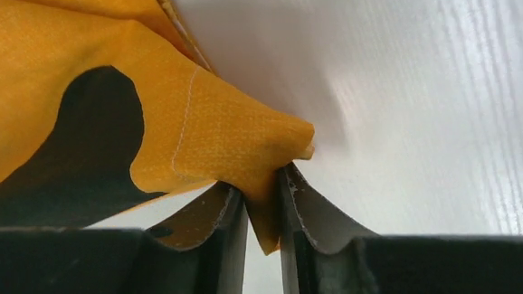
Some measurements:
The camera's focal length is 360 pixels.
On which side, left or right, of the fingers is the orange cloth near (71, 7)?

Left, judging by the image.

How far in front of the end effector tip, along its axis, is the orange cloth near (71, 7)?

6.0 cm.

